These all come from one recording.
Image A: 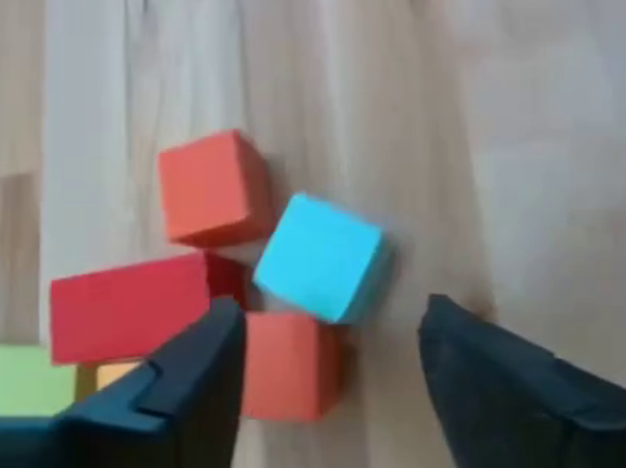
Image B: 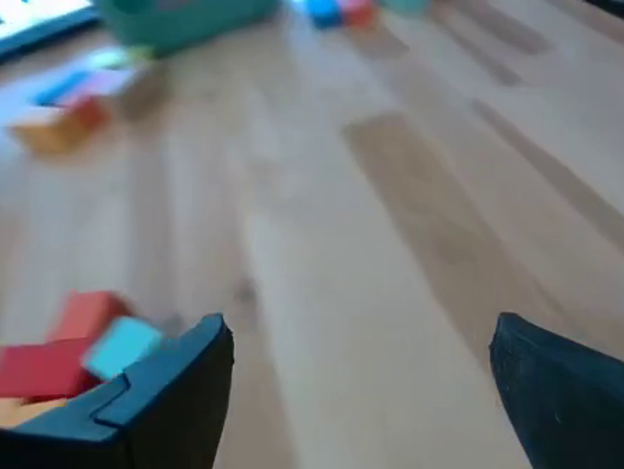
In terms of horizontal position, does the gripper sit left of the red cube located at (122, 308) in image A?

no

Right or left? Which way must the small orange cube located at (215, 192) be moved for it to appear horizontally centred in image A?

right

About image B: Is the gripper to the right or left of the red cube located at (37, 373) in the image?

right

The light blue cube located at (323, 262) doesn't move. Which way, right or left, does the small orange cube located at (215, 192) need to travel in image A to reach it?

right

